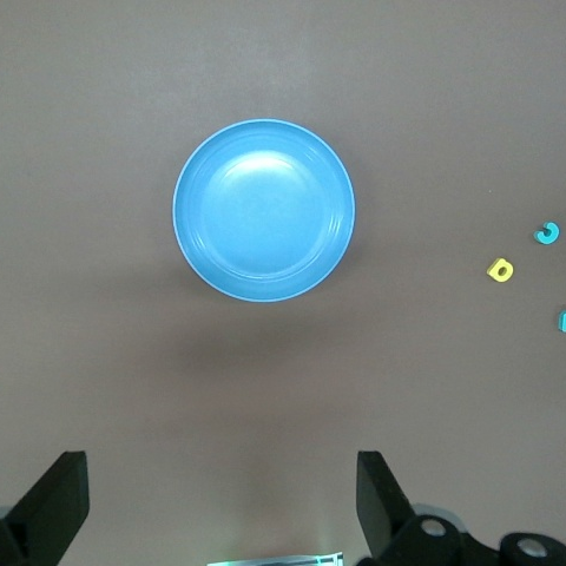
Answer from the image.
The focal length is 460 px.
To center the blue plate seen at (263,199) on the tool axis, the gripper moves 2.2 cm right and 13.0 cm up.
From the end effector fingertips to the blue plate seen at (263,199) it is 38.2 cm.
